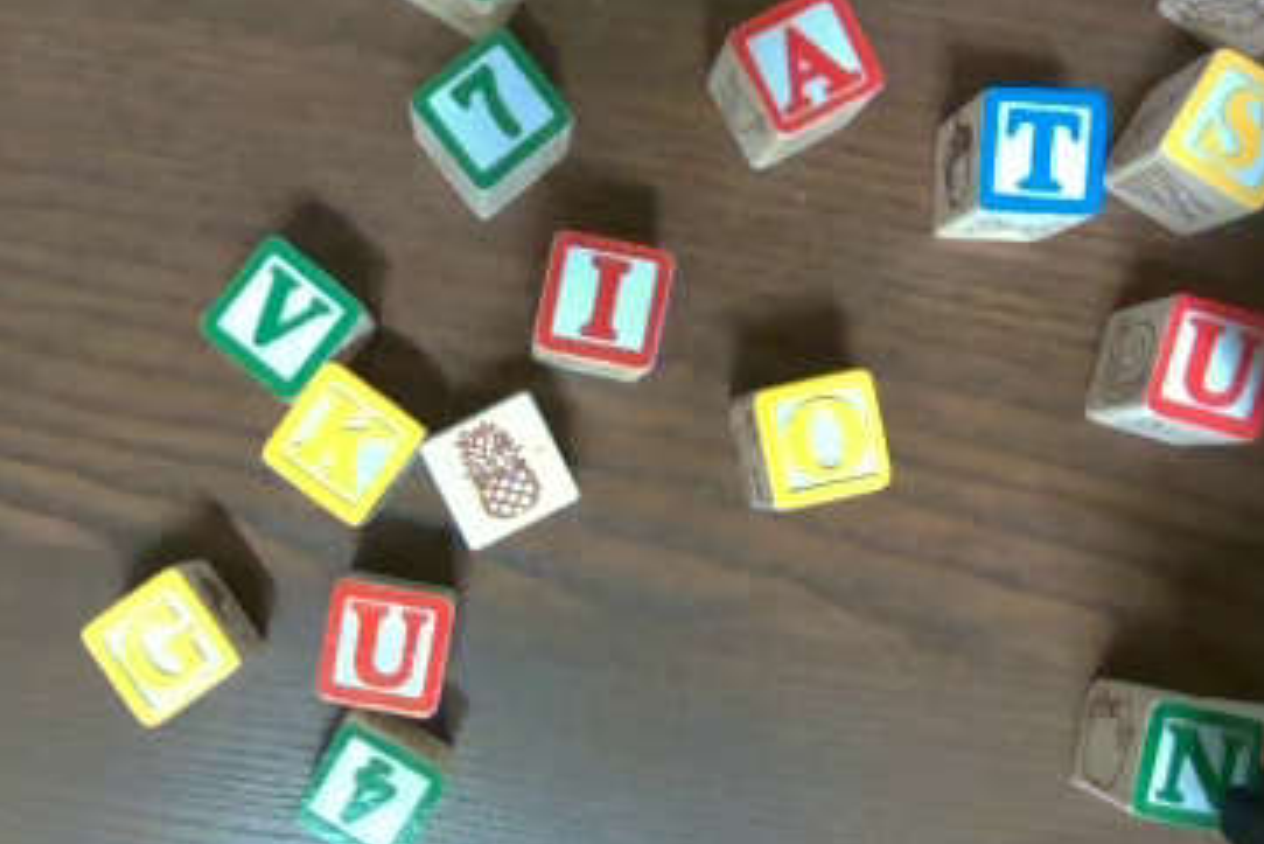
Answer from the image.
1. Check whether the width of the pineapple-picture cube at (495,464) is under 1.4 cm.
No.
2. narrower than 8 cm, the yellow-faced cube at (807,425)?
Yes.
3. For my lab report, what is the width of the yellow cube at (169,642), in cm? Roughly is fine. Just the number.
4
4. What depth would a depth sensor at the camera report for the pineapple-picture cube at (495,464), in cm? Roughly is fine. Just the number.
28
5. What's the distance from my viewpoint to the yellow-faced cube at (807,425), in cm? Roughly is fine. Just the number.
28
